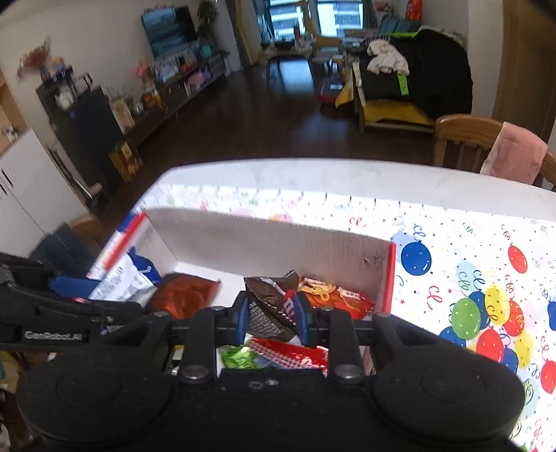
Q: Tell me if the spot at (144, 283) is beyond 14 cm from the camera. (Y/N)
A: Y.
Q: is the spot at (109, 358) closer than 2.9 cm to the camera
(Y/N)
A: N.
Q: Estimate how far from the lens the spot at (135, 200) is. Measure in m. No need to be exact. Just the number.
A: 1.78
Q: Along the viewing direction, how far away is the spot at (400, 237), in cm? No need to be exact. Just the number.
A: 32
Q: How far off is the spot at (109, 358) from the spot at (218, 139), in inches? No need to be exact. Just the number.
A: 91
